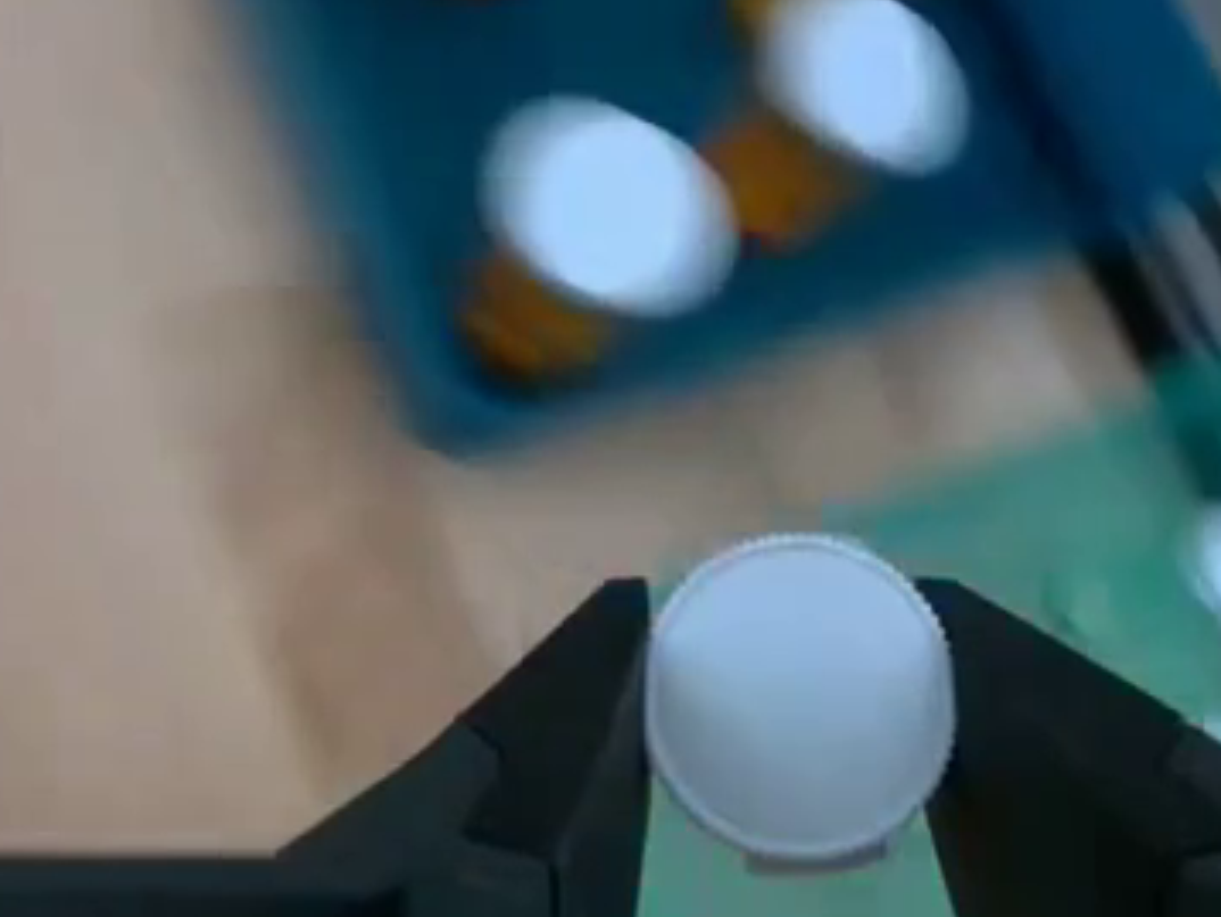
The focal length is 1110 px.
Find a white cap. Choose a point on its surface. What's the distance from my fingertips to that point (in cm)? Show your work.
Where the fingertips would meet: at (764, 655), depth: about 10.9 cm
White cap: at (799, 673), depth: about 8.9 cm
Ahead = object depth - fingertip depth = 8.9 - 10.9 = -2.0 cm
Right of the fingertips: about 0.1 cm
Down from the fingertips: about -0.2 cm
Straight-line distance = sqrt(ahead^2 + right^2 + down^2) = sqrt((-2.0)^2 + 0.1^2 + (-0.2)^2) = 2.0 cm
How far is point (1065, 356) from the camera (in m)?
0.360
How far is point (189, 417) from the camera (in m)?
0.249
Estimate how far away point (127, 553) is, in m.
0.236
